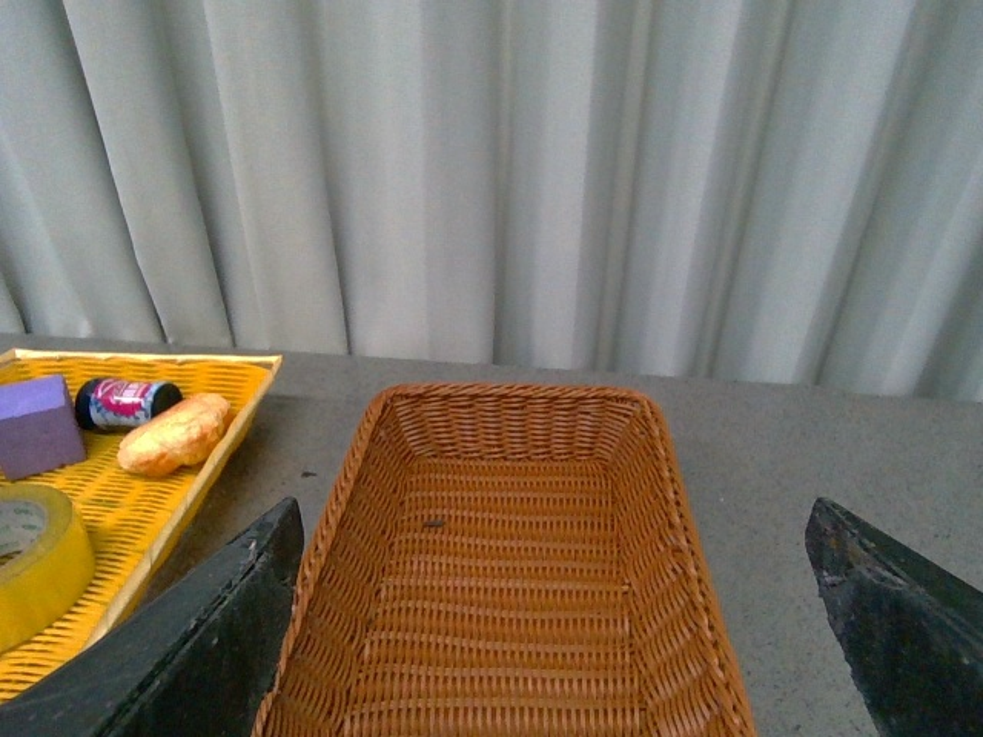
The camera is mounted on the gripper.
How much left-right adjustment before the fingers are lined up with the tape (mm)?
=> 297 millimetres to the left
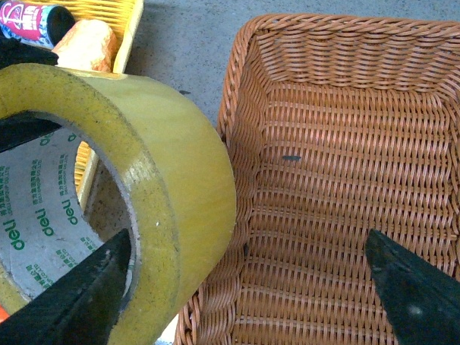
How much left-right adjustment before the fingers are lined up with the tape (mm)?
=> 24 millimetres to the left
